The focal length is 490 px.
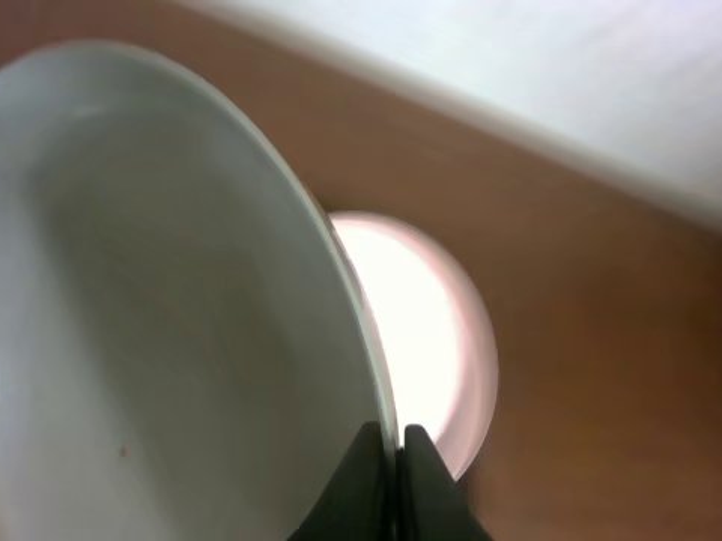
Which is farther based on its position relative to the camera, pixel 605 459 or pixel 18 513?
pixel 605 459

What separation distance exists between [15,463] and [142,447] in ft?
0.140

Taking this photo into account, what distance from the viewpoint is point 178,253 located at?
12.0cm

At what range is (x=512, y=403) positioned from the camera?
15.95 inches

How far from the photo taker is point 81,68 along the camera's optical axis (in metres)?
0.112

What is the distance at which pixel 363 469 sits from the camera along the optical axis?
0.073 meters

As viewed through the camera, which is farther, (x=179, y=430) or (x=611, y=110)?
(x=611, y=110)

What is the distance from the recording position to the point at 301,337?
0.352 ft

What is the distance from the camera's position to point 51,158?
5.04 inches

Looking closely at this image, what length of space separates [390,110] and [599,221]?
12.25 inches

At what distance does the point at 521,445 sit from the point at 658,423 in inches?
7.82

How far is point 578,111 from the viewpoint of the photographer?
0.502 m

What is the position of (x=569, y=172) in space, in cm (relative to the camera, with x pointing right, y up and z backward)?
(27.1, 12.8, -61.7)

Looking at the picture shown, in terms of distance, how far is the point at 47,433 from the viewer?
5.53 inches

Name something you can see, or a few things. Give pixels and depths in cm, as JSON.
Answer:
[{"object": "pale wall", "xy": [593, 90], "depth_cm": 47.8}, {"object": "wooden table", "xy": [621, 421], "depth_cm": 45.7}, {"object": "held plate", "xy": [112, 301], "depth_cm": 13.1}]

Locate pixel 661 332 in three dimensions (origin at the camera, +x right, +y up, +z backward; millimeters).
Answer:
(359, -75, -560)

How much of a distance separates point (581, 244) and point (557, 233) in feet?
0.131

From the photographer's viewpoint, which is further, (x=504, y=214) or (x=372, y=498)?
(x=504, y=214)
